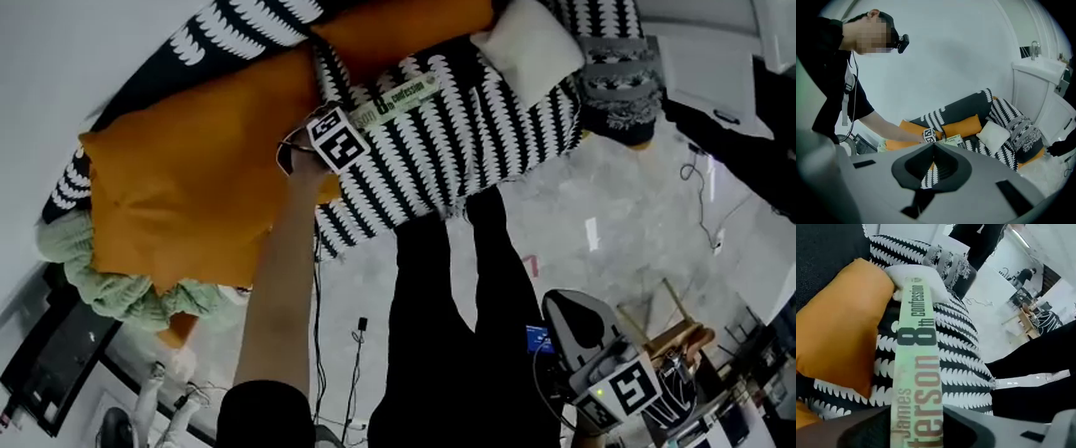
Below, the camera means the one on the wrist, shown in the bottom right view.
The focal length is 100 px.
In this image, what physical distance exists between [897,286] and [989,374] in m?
0.460

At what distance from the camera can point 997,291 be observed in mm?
2608

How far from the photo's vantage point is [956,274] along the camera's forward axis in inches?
20.79

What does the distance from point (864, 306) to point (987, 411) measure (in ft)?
1.527

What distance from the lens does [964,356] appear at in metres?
0.343

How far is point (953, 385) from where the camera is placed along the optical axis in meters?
0.264

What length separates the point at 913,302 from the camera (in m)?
0.135

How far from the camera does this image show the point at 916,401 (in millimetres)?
78

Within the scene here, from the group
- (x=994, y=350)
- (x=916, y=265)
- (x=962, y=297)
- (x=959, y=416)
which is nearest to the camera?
(x=959, y=416)

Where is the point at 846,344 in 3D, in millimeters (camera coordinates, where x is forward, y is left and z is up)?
(142, 156, -9)

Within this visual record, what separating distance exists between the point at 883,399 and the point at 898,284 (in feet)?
1.160

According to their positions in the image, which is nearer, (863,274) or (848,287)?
(848,287)

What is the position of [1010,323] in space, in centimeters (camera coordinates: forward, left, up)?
(218.4, -168.2, 32.5)

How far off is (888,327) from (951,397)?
0.260 metres

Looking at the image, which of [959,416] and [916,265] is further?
[916,265]

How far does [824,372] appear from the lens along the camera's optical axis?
106mm

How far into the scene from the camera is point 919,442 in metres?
0.058

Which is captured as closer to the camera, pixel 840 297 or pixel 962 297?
pixel 840 297

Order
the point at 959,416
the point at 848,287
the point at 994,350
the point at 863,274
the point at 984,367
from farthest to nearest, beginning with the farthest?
the point at 994,350 → the point at 984,367 → the point at 863,274 → the point at 848,287 → the point at 959,416

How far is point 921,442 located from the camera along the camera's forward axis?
0.059 m

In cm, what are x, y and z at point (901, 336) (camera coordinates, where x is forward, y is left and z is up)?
(10.8, 3.7, 0.0)

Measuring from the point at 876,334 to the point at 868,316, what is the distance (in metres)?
0.045

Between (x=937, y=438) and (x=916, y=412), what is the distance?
0.031 m
